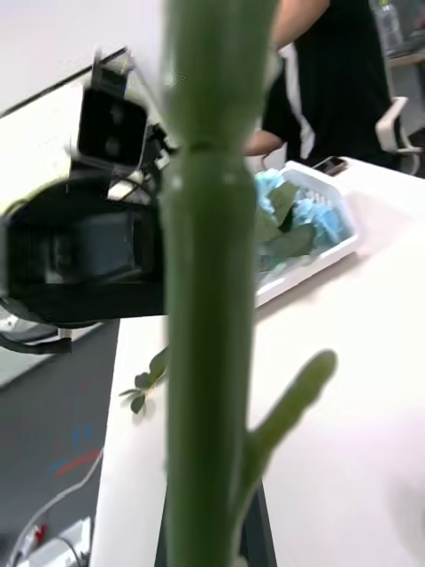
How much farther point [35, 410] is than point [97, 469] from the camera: 25.3 in.
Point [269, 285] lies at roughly 23.4 in from the camera.
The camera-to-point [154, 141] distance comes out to 39.5 in.
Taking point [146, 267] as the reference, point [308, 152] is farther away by 42.9 in.
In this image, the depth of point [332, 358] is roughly 17.4 in.
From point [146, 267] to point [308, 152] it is 49.4 in.
